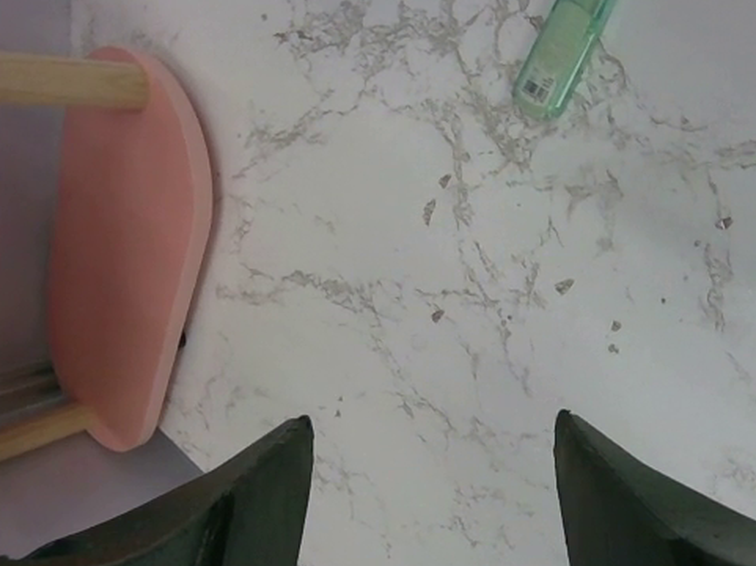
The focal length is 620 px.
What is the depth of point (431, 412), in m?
0.40
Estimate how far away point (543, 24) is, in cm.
29.0
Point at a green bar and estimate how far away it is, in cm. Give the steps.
Position in the image: (568, 44)
Opposite edges: (544, 24), (592, 47)
Size in pixels = √((592 - 544)² + (47 - 24)²) = 53 px
Physical size ≈ 2.5 cm
Distance from the camera = focal length · physical size / size in pixels = 620 · 2.5 / 53 = 29.2 cm
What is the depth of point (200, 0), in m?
0.42
